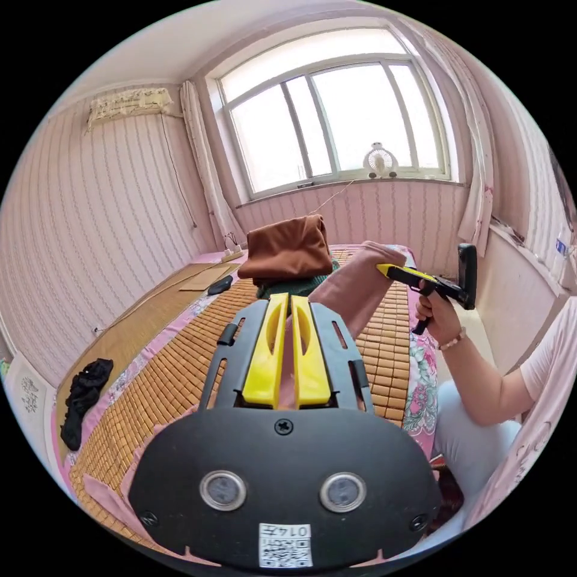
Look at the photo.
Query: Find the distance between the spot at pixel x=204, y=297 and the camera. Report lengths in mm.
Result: 921 millimetres
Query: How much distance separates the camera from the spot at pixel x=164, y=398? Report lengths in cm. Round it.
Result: 39 centimetres
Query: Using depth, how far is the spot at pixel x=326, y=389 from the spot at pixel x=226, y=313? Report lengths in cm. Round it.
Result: 73 centimetres
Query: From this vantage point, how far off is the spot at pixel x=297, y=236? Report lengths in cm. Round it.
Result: 56 centimetres
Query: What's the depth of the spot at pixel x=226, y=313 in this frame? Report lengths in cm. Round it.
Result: 73 centimetres
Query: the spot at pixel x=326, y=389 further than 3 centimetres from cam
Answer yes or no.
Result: Yes
